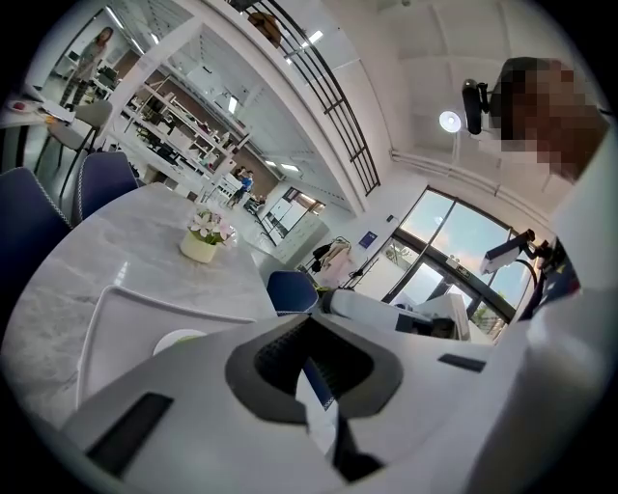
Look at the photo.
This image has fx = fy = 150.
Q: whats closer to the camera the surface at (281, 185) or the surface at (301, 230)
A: surface at (301, 230)
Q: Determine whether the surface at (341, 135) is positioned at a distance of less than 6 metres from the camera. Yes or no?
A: yes
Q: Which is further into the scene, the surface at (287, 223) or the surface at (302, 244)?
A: surface at (287, 223)
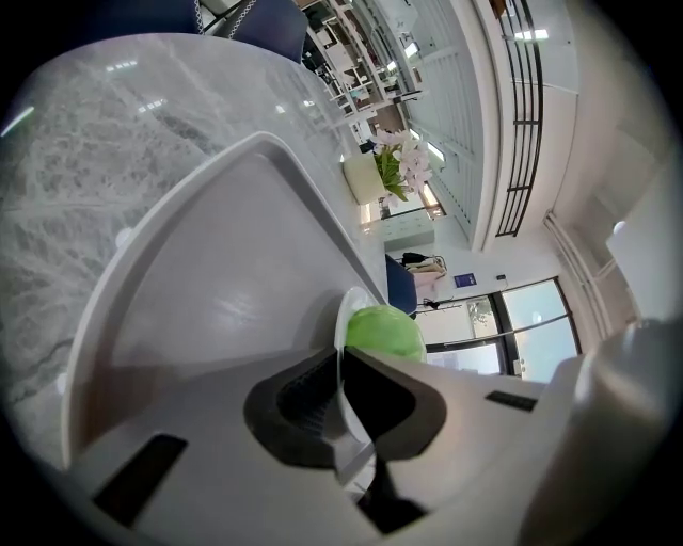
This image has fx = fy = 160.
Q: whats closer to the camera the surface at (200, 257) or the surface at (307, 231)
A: surface at (200, 257)
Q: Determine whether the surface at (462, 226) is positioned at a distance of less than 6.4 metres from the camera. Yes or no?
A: yes
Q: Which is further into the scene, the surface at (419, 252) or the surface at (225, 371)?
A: surface at (419, 252)
